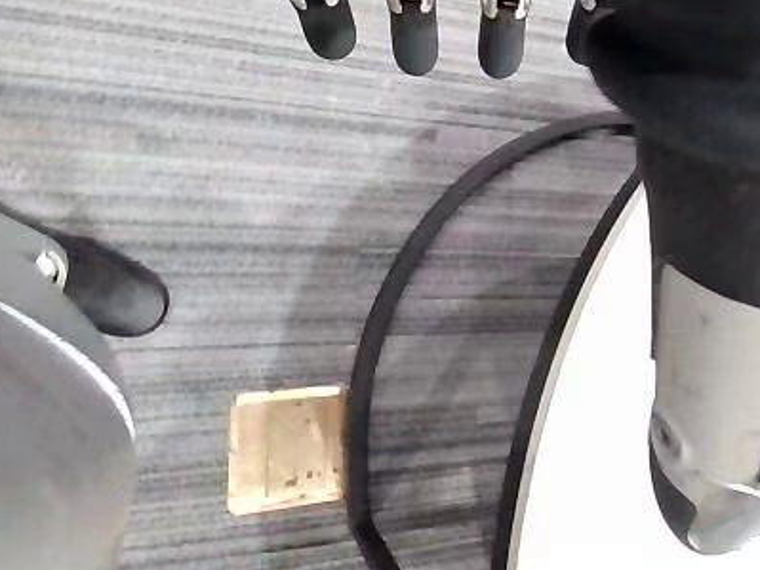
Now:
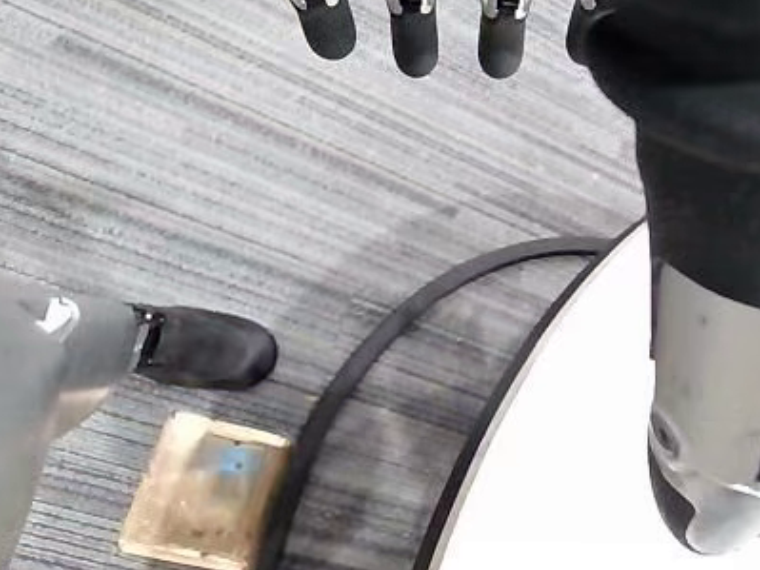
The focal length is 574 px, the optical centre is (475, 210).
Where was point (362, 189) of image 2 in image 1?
[335, 140]
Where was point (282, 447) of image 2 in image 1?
[339, 394]
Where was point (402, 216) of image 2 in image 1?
[384, 154]
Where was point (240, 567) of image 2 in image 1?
[336, 494]
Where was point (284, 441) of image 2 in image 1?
[339, 389]
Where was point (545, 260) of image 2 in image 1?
[535, 154]
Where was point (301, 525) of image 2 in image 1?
[376, 447]
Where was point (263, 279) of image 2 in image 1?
[271, 259]
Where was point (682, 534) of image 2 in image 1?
on the gripper
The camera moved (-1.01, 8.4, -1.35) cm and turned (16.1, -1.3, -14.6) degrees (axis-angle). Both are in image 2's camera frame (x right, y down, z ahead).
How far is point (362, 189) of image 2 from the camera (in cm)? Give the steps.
Match in image 1: (335, 140)
Lens distortion: small
With the camera's turn undone = (335, 140) rotated by (-16.1, 1.3, 14.6) degrees = (351, 269)
Parallax in y = 269 - 189 = 80 px
Pixels from centre = 269 - 210 = 59 px
Depth = (focal length · move down - pixels from centre · move ahead) / parallax = (574 · 8.4 - 59 · (-1.35)) / 80 = (4821.6 - (-79.65)) / 80 = 4901.25 / 80 = 61.3 cm
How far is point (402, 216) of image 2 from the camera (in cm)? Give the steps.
Match in image 1: (384, 154)
Lens distortion: small
With the camera's turn undone = (384, 154) rotated by (-16.1, 1.3, 14.6) degrees = (393, 295)
Parallax in y = 295 - 216 = 79 px
Pixels from centre = 295 - 210 = 85 px
Depth = (focal length · move down - pixels from centre · move ahead) / parallax = (574 · 8.4 - 85 · (-1.35)) / 79 = (4821.6 - (-114.75)) / 79 = 4936.35 / 79 = 62.5 cm
